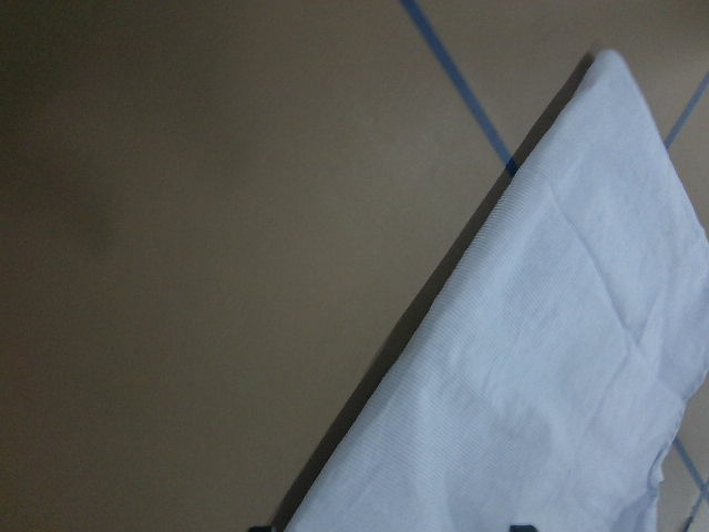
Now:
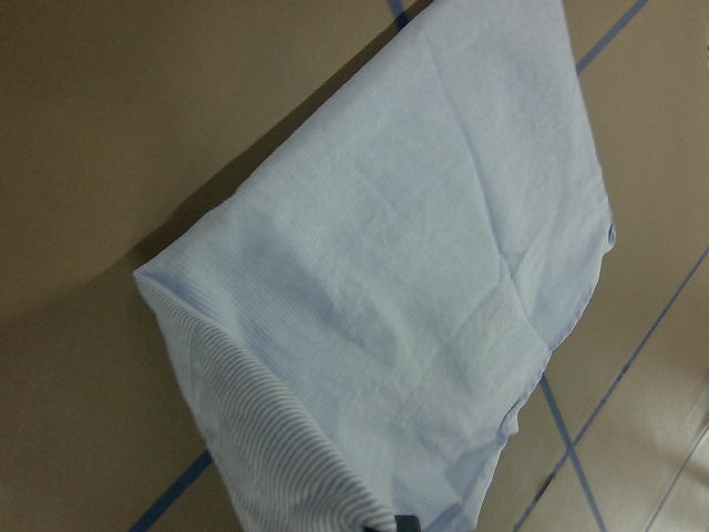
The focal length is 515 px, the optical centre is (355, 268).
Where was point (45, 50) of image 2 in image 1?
[222, 348]
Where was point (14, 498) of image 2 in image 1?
out of view
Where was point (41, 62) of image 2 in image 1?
[220, 358]
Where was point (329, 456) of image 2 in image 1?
out of view
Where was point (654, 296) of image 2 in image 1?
out of view
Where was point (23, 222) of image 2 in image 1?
[218, 481]
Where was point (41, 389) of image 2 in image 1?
out of view
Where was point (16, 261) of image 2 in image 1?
[215, 512]
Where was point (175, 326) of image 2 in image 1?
out of view
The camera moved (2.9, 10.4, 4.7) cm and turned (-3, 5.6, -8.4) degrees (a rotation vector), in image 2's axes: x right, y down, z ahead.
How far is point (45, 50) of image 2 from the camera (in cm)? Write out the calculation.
In image 1: (222, 348)
Lens distortion: small
Corrected for the turn = (222, 348) rotated by (3, -5.6, 8.4) degrees = (159, 298)
Parallax in y = 298 − 50 = 248 px
Pixels from centre = 298 − 268 = 30 px
Depth = (focal length × move down − pixels from centre × move ahead) ÷ parallax = (515 × 10.4 − 30 × 4.7) ÷ 248 = (5356 − 141) ÷ 248 = 5215 ÷ 248 = 21.0 cm
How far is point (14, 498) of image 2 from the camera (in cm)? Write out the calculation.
In image 1: out of view, so can't triangulate
Depth by eye ≈ 24.3 cm
